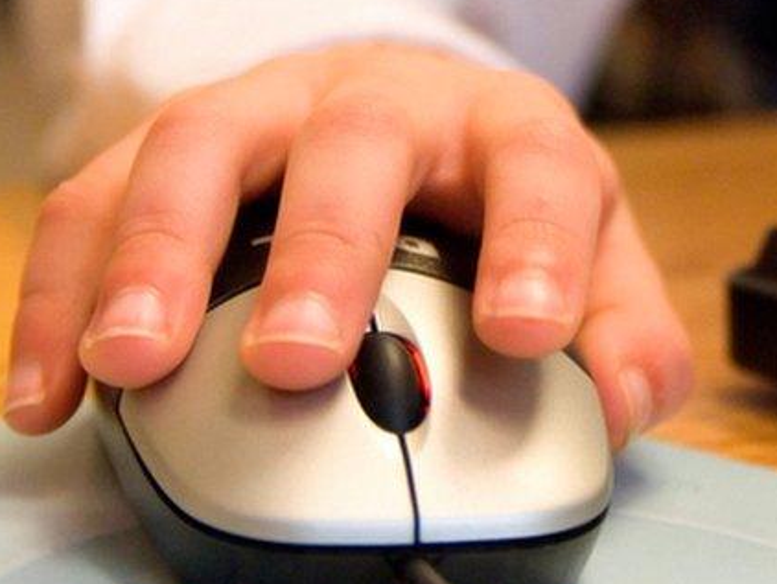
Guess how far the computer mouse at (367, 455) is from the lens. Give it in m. approximately 0.337 m
